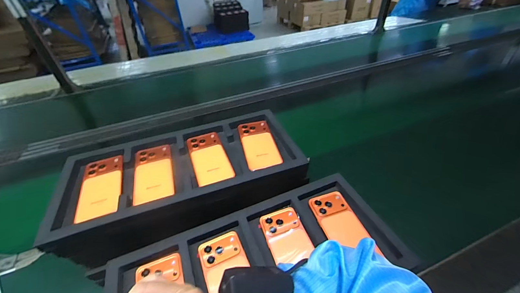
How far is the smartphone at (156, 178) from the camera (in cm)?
49.6
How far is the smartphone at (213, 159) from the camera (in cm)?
52.3
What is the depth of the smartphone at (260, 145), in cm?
54.9
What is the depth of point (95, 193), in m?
0.46
